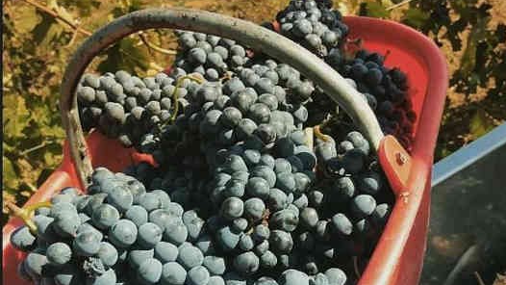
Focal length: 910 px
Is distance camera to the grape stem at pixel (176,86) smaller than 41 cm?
no
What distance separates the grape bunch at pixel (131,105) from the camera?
about 78.0 cm
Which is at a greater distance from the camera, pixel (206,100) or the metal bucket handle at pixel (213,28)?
pixel (206,100)
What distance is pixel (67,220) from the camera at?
about 62.2 cm
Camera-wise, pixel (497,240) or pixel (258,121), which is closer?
pixel (258,121)
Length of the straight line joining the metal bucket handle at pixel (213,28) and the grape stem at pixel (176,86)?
about 12.4 cm
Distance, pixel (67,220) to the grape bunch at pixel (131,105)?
about 18.3 cm
